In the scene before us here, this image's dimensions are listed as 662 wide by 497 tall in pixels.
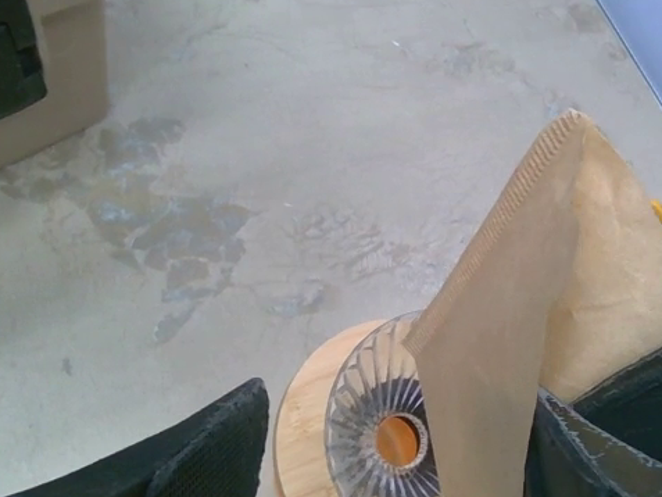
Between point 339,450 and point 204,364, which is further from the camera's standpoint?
point 204,364

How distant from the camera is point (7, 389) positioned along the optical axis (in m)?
0.375

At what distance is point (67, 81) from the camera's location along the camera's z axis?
0.389 metres

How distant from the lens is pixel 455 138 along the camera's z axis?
0.542 m

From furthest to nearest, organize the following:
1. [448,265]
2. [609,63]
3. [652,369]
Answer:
[609,63], [448,265], [652,369]

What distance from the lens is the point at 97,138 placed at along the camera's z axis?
45.6 centimetres

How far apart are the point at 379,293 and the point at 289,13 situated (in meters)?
0.268

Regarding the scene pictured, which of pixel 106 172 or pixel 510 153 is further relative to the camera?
pixel 510 153

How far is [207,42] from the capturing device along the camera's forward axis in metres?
0.515

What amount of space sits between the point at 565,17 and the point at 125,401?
59.1 cm

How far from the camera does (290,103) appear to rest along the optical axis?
1.678 ft

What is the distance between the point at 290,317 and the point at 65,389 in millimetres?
146

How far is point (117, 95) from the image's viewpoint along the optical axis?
1.556 ft

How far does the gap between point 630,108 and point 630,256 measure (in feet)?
1.913

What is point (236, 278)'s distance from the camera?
43.7 centimetres

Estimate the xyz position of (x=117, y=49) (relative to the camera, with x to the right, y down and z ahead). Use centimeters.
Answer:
(-15.9, -15.0, 49.1)

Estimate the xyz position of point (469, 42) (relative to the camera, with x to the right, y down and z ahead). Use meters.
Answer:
(0.140, -0.207, 0.597)

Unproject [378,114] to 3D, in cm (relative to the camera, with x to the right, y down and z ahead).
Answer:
(4.3, -11.7, 53.0)

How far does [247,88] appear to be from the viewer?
0.506m

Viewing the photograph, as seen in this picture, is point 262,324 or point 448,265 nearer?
point 262,324

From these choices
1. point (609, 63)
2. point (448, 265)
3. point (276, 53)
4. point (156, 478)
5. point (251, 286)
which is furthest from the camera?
point (609, 63)

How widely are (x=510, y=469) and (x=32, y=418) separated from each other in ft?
1.068

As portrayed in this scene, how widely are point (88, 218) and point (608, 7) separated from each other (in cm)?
66.3
